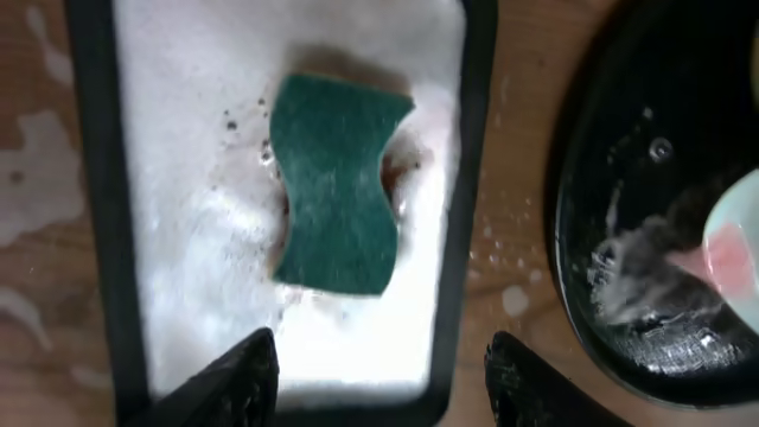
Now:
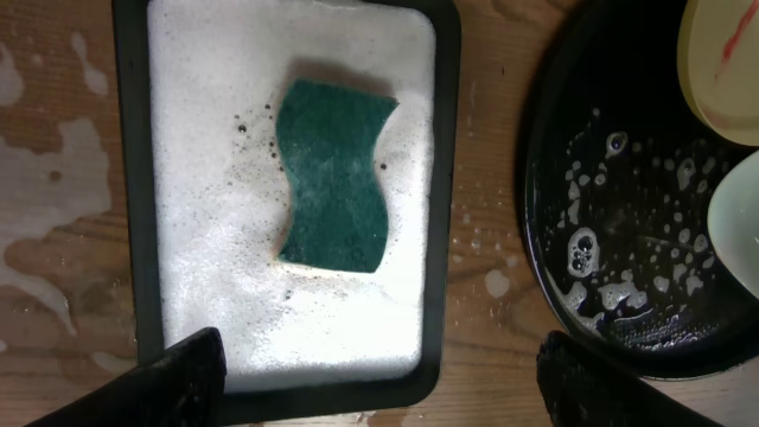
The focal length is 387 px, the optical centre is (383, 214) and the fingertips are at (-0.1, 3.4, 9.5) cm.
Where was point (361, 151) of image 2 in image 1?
[368, 161]
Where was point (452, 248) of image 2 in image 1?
[469, 264]
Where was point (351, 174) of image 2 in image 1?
[357, 188]
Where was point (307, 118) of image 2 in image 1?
[306, 121]
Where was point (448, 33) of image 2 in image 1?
[482, 15]
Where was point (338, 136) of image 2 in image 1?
[342, 144]
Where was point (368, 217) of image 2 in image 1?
[375, 236]
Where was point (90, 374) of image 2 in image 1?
[71, 389]
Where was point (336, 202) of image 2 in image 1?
[339, 220]
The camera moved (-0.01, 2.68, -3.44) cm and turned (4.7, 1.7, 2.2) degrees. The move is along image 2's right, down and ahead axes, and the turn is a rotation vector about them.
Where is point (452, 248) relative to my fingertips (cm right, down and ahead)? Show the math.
In image 1: (469, 264)
Lens distortion: small
With the camera's turn undone = (469, 264) rotated by (-4.7, -1.7, -2.2) degrees = (461, 293)
Parallax in y = 293 - 248 = 45 px
Pixels from centre = 293 - 214 = 79 px
Depth = (focal length × move down - pixels from centre × move ahead) / parallax = (387 × 2.68 - 79 × (-3.44)) / 45 = (1037.16 - (-271.76)) / 45 = 1308.92 / 45 = 29.1 cm
Right of the camera = (x - centre x) × depth / focal length = (452 - 383) × 29.1 / 387 = 5.2 cm
Down from the camera = (y - centre y) × depth / focal length = (248 - 214) × 29.1 / 387 = 2.6 cm
From the fingertips = (right, down, depth) - fingertips = (5.2, 2.6, 29.1) - (-0.1, 3.4, 9.5) = (5.3, -0.8, 19.6) cm
Between the fingers? no
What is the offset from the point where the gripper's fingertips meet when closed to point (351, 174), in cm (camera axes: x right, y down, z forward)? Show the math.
In image 1: (357, 188)
Lens distortion: small
With the camera's turn undone = (357, 188) rotated by (-4.7, -1.7, -2.2) degrees = (345, 221)
Parallax in y = 221 - 174 = 47 px
Pixels from centre = 221 - 214 = 7 px
Depth = (focal length × move down - pixels from centre × move ahead) / parallax = (387 × 2.68 - 7 × (-3.44)) / 47 = (1037.16 - (-24.08)) / 47 = 1061.24 / 47 = 22.6 cm
Right of the camera = (x - centre x) × depth / focal length = (351 - 383) × 22.6 / 387 = -1.9 cm
Down from the camera = (y - centre y) × depth / focal length = (174 - 214) × 22.6 / 387 = -2.3 cm
From the fingertips = (right, down, depth) - fingertips = (-1.9, -2.3, 22.6) - (-0.1, 3.4, 9.5) = (-1.8, -5.7, 13.1) cm
Between the fingers? no
